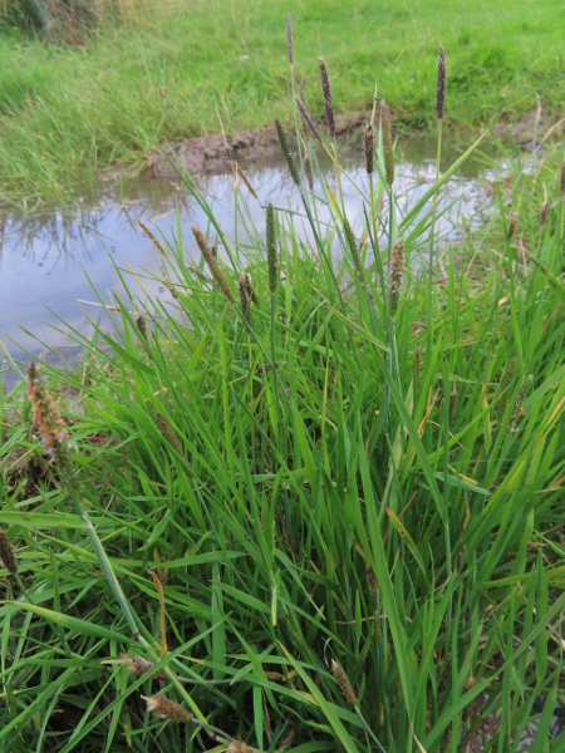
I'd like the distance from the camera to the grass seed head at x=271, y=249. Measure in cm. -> approx. 32.1cm
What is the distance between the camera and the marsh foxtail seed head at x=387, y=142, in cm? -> approx. 35.8cm
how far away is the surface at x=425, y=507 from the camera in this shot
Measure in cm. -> approx. 43.8cm
